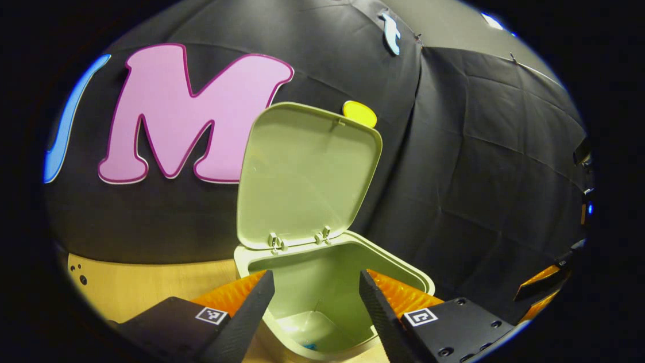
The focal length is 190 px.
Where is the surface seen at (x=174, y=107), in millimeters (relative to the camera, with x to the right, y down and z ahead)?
(-254, -154, 218)

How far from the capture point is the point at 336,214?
0.888 ft

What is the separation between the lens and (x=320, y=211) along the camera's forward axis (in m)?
0.252

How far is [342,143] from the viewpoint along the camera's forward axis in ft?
0.742

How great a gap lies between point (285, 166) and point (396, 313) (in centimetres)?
18.1

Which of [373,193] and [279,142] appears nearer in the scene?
[279,142]

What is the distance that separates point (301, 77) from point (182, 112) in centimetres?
26.2

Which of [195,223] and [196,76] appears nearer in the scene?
[196,76]

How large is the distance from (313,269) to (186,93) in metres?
0.425

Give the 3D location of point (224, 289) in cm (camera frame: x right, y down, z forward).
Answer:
(-6.4, 8.0, 8.9)

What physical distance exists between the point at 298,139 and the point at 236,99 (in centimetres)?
21.1

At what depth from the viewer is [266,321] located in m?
0.101

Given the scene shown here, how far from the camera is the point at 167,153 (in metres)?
0.242

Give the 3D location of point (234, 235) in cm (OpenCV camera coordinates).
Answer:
(-22.6, 15.3, 41.3)

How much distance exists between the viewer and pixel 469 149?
0.596 m

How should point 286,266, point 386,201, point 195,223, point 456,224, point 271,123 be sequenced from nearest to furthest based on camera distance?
point 271,123, point 286,266, point 195,223, point 456,224, point 386,201

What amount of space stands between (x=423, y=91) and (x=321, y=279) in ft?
3.176

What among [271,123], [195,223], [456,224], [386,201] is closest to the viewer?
[271,123]

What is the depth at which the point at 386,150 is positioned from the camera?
2.228 feet

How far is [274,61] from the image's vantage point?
0.985 ft

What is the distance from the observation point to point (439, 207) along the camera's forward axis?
0.674 m

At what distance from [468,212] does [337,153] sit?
28.01 inches

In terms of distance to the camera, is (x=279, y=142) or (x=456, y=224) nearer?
(x=279, y=142)
